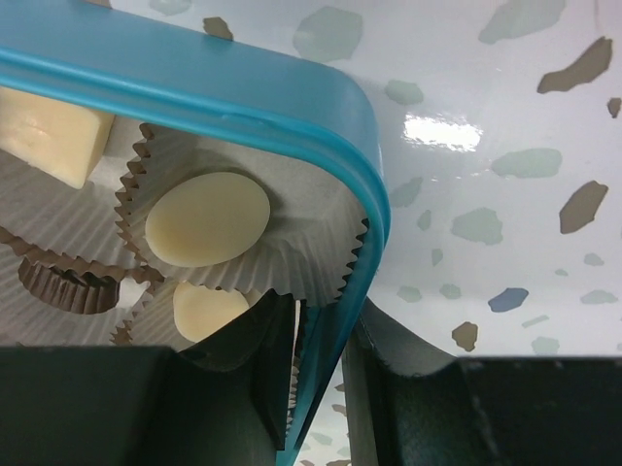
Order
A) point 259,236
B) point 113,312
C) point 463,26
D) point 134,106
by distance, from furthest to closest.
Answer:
point 113,312 → point 259,236 → point 463,26 → point 134,106

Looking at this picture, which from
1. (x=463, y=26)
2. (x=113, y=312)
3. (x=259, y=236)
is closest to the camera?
(x=463, y=26)

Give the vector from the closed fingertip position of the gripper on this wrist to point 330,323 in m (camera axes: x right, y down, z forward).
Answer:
(0.005, 0.008, -0.031)

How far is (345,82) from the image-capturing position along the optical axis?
4.08 inches

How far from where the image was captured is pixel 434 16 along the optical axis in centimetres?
10.0

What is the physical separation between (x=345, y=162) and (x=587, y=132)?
89 millimetres

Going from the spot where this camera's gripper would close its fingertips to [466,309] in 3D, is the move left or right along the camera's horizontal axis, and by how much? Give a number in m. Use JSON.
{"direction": "right", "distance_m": 0.063}

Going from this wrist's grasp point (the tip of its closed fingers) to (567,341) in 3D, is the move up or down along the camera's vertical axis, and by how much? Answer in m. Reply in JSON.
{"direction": "down", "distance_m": 0.027}

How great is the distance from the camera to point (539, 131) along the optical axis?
0.379 ft

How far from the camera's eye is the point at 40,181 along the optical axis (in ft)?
0.398

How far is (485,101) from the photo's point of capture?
112 mm

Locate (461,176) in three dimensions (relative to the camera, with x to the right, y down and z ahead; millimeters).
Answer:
(47, -21, 126)

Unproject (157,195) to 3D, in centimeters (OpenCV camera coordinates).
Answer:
(-4.9, -1.3, 11.7)

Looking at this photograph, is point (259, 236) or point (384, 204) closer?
point (384, 204)

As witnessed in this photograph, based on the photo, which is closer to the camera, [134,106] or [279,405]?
[134,106]

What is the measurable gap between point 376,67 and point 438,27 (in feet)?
0.062

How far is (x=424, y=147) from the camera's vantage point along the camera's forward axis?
0.121 metres

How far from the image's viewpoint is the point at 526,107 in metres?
0.112

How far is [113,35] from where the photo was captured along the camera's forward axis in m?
0.086

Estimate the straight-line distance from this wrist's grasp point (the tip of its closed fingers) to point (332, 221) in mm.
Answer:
33

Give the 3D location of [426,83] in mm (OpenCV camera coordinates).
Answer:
(31, -45, 110)

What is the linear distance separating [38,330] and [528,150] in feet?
0.603

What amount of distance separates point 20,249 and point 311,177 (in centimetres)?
9.4

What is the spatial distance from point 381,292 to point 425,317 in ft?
0.079

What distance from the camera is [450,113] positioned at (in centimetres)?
11.4

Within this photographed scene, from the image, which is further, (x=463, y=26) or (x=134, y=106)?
(x=463, y=26)
